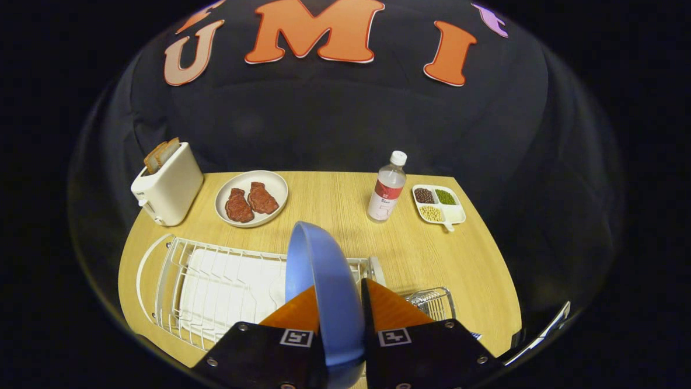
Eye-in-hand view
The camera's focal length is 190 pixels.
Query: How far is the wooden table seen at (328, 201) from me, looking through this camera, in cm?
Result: I'd estimate 46.8 cm.
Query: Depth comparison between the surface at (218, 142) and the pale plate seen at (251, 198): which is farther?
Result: The surface at (218, 142) is the more distant one.
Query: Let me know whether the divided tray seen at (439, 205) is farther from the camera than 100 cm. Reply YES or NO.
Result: NO
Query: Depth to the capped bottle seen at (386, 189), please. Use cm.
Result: 35.1 cm.
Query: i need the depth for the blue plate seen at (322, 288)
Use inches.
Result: That's 3.4 in.
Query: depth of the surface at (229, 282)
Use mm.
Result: 269 mm or so.
